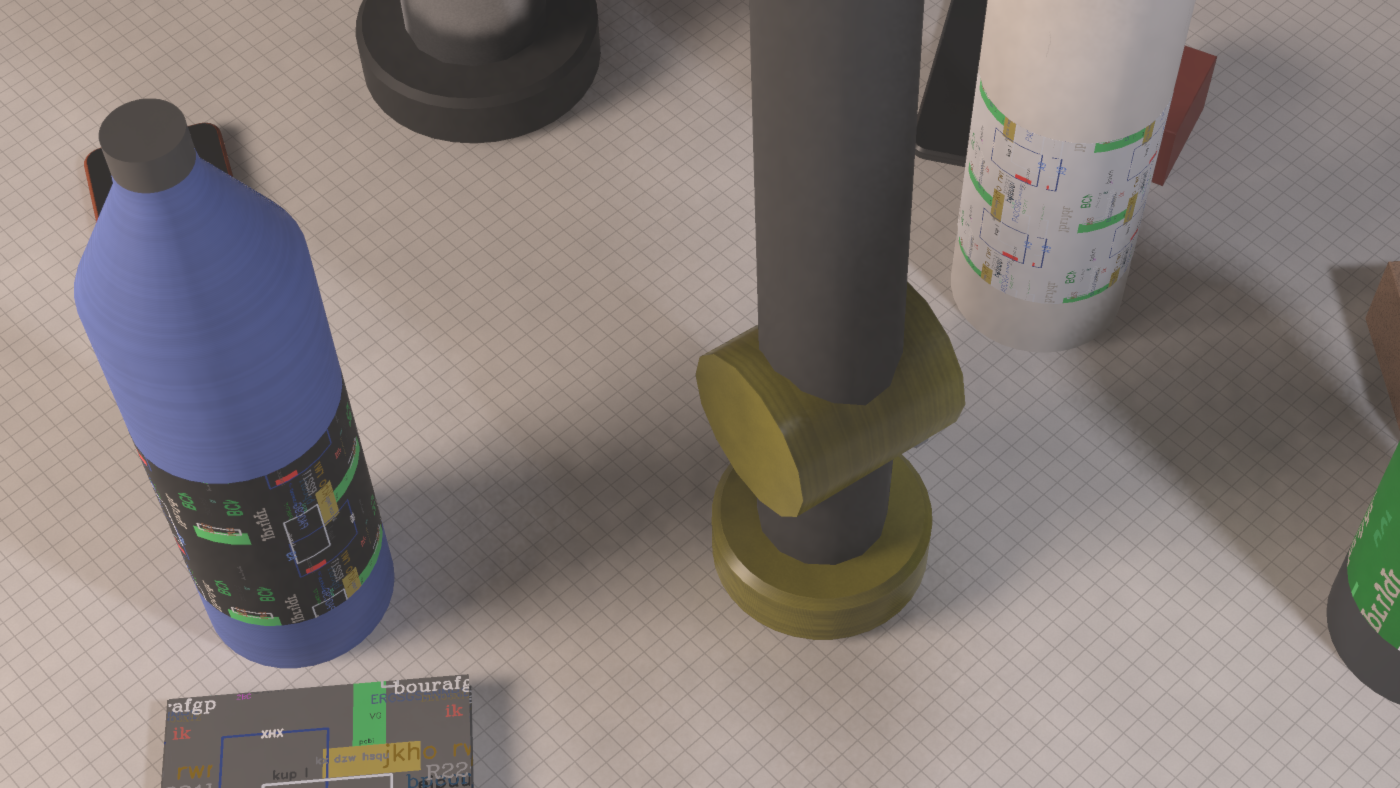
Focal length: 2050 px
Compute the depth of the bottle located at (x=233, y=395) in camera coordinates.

about 763 mm

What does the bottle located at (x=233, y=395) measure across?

about 86 mm

